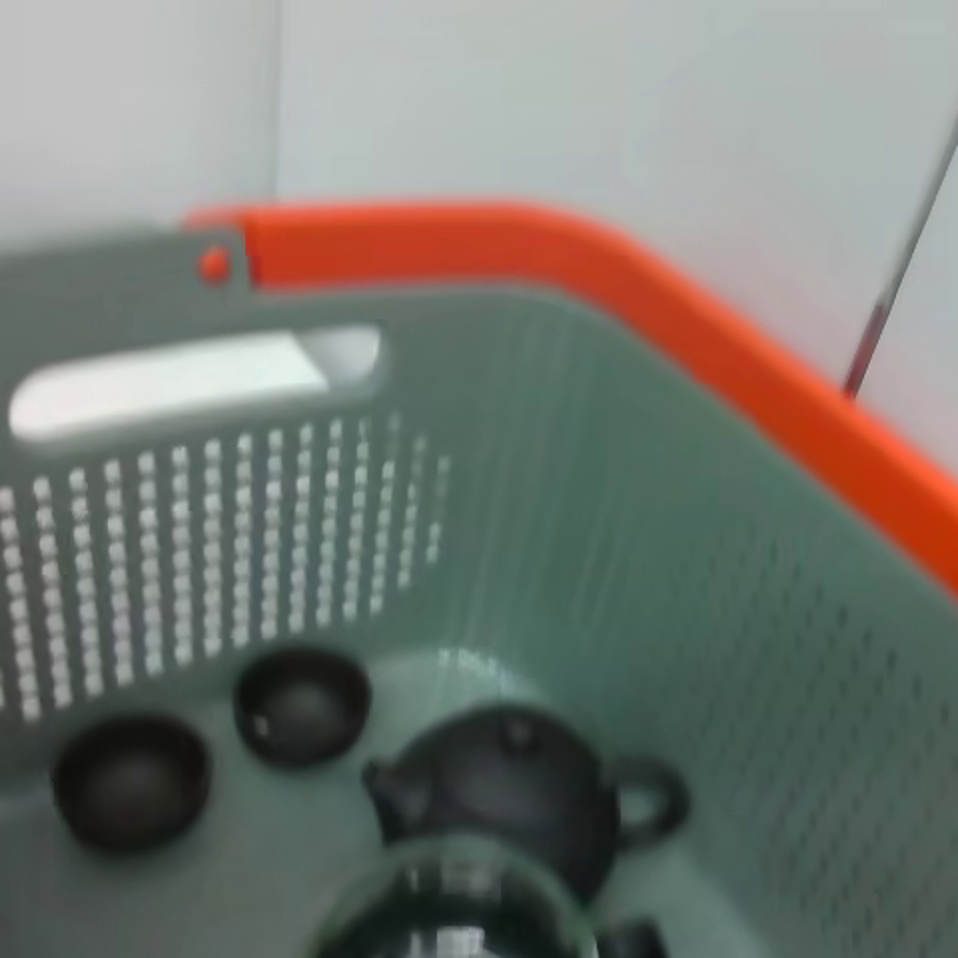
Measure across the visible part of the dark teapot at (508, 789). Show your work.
Real size ~ 10.1 cm
Edges: (398, 757), (664, 836)
Size in the image = sqrt((664 - 398)**2 + (836 - 757)**2) = 277 px
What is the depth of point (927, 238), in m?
0.355
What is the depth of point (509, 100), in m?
0.494
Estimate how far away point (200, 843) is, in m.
0.401
